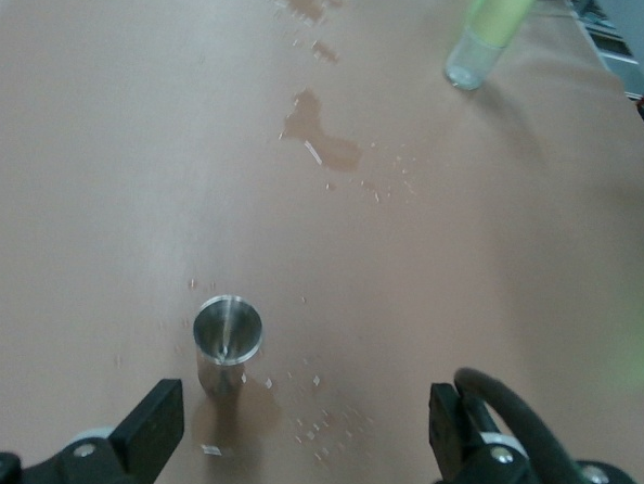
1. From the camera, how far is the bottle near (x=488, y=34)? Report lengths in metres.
approximately 0.636 m
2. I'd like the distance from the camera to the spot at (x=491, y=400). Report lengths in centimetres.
approximately 11.1 cm
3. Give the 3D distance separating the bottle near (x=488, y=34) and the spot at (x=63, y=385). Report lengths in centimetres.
approximately 70.4 cm
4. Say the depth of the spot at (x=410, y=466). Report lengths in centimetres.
approximately 38.5 cm
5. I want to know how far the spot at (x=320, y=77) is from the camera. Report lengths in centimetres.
approximately 63.5 cm
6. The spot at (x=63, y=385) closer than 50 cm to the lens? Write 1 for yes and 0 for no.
1
